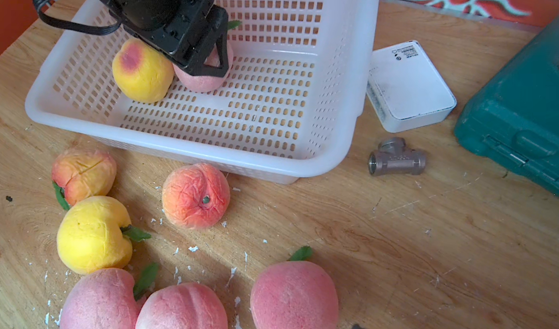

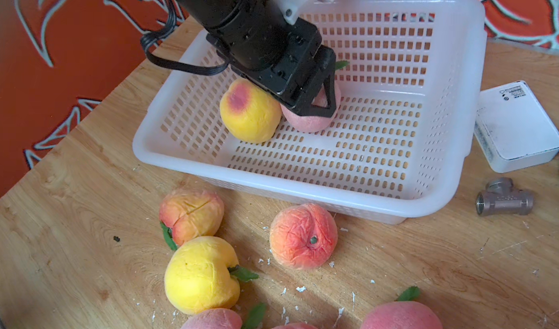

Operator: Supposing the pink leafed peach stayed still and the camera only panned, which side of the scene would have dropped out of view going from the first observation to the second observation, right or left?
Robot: right
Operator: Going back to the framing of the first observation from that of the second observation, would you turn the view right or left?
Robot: right
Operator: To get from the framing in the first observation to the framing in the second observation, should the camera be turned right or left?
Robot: left
